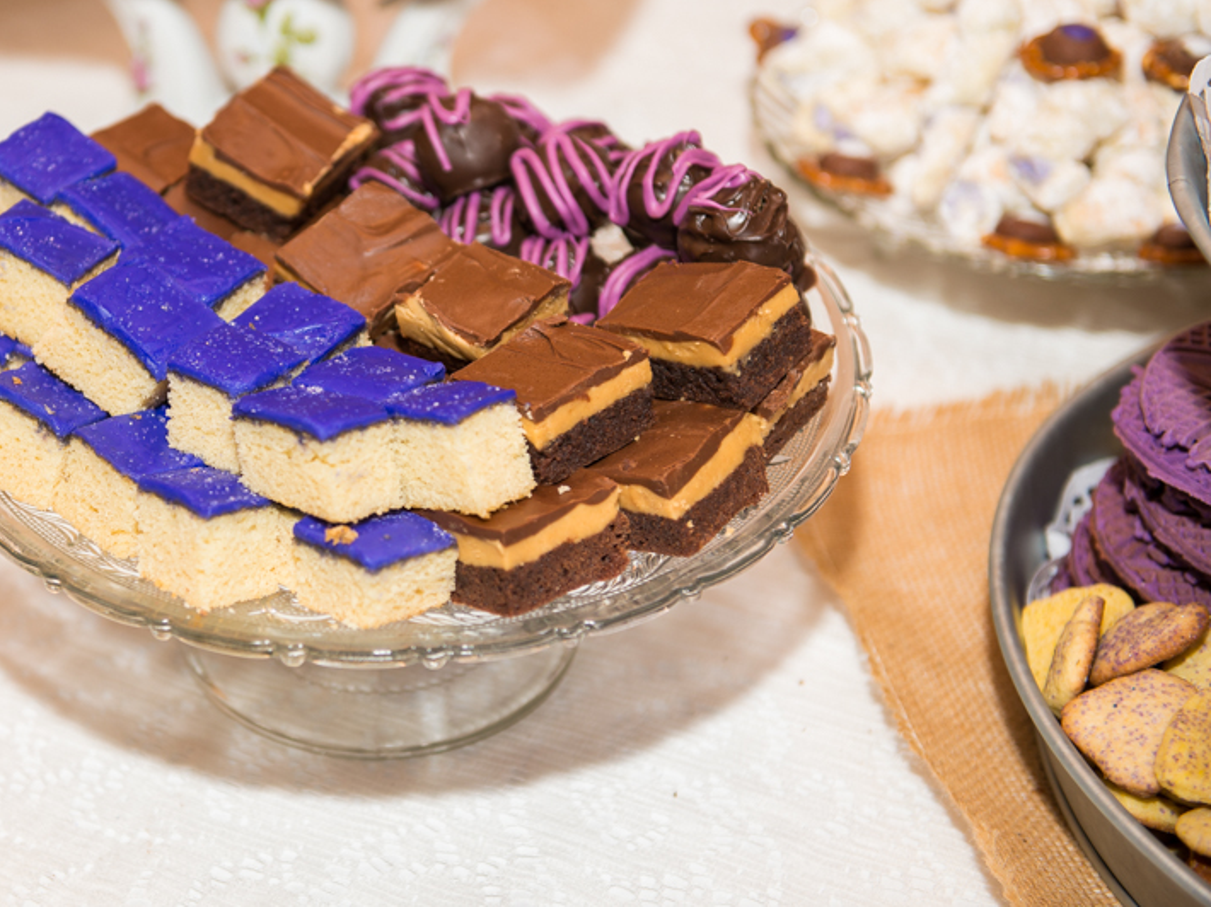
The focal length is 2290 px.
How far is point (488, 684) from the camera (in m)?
0.784
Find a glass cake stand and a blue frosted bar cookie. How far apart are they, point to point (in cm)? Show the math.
Glass cake stand: pixel (435, 647), depth ~ 65.9 cm
Blue frosted bar cookie: pixel (125, 336), depth ~ 70.3 cm
Gap across the image ~ 12.9 cm
Depth gap = 70.3 - 65.9 = 4.4 cm
Straight-line distance = sqrt(gap across the image**2 + depth gap**2) = sqrt(12.9**2 + 4.4**2) = 13.6 cm
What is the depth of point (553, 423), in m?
0.677
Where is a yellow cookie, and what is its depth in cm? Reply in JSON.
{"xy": [1126, 727], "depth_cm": 66.9}
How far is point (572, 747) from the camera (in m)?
0.765
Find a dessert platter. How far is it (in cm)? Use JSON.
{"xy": [381, 391], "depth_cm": 67.8}
